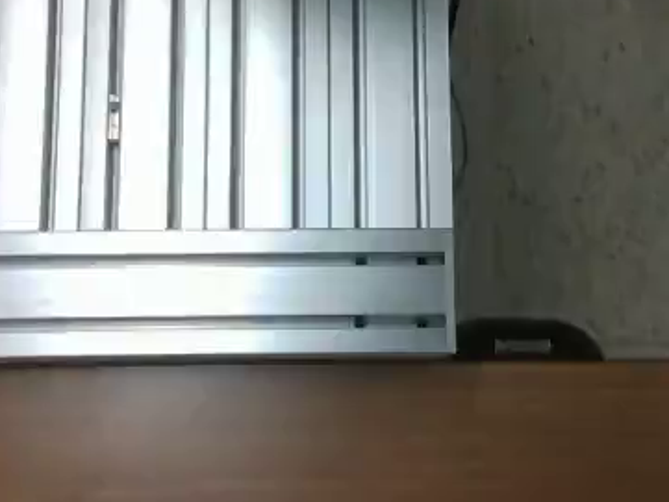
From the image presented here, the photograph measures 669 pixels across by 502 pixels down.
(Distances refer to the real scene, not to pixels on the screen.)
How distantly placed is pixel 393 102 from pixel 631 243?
3.654 ft

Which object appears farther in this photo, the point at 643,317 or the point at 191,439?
the point at 643,317

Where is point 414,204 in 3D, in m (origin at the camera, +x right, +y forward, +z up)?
(0.040, 0.570, 0.023)

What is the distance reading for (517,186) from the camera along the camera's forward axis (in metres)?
1.628

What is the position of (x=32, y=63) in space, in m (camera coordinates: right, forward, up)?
(-0.153, 0.574, 0.095)

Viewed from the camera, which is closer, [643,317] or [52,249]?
[52,249]

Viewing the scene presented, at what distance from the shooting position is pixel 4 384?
58.7cm

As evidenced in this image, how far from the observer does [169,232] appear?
56.4cm

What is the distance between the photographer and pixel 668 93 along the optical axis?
165.1cm

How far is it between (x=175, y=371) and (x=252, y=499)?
2.97 inches

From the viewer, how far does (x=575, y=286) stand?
1607mm

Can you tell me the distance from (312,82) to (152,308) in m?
0.140

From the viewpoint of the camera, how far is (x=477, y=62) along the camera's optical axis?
165.5 cm

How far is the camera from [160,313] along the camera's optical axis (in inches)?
22.08

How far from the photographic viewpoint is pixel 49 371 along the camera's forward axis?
23.18 inches

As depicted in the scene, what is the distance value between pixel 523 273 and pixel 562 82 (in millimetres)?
292

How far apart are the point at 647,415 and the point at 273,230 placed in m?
0.215

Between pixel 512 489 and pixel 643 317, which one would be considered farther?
pixel 643 317

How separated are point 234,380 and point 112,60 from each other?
0.176 meters

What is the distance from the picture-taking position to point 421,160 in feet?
1.883

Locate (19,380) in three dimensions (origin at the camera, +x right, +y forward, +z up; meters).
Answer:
(-0.160, 0.588, -0.065)
